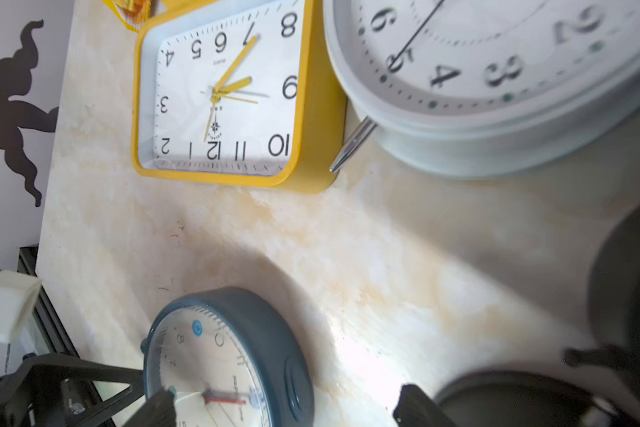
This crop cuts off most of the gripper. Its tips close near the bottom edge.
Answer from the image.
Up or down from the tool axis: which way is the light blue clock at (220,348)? down
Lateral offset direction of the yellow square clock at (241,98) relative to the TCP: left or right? left
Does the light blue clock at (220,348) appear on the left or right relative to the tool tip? left
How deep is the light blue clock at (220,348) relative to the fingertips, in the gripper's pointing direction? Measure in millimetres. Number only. 68
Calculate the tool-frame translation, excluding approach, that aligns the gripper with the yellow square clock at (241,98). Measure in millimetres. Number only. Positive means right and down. [-30, -74]
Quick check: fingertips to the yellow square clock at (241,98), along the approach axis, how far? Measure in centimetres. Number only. 14.0
